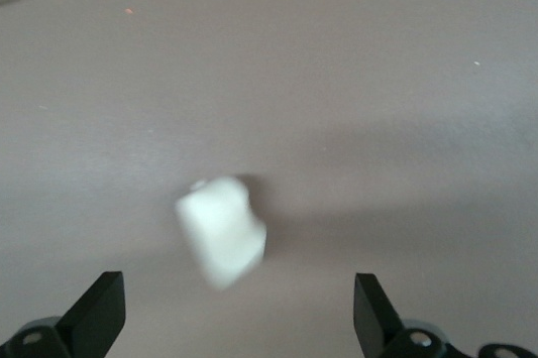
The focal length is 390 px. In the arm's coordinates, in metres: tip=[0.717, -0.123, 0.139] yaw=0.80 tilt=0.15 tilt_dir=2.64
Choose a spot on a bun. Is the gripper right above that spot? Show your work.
Bun: at (221, 230)
Going straight down, the gripper lands at: (258, 239)
Gap right in the image ~ -0.029 m
Gap up in the image ~ 0.007 m
Image right, in the arm's axes = (cos(yaw), sin(yaw)) = (cos(0.80), sin(0.80)) = (0.697, 0.717)
Image up, in the arm's axes = (-sin(yaw), cos(yaw)) = (-0.717, 0.697)
Move = gap right * image right + gap up * image up = -0.029 * (0.697, 0.717) + 0.007 * (-0.717, 0.697) = (-0.025, -0.016) m
Goal = tip + move = (0.717, -0.123) + (-0.025, -0.016) = (0.692, -0.139) m
Length of the move = sqrt((-0.025)**2 + (-0.016)**2) = 0.030 m
Lined up (within 0.02 m)? 0.030 >= 0.02, so no
